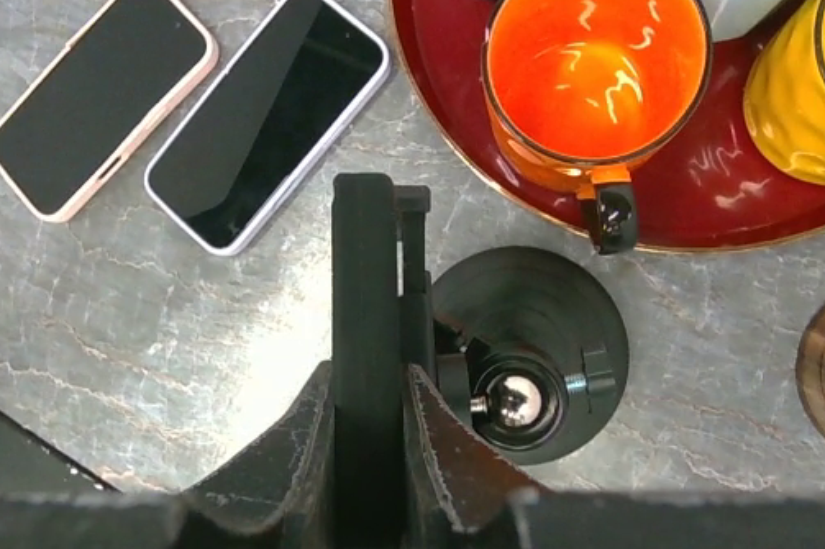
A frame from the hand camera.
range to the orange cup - 32.0 centimeters
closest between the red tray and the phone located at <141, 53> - the red tray
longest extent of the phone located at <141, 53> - 15.0 centimeters
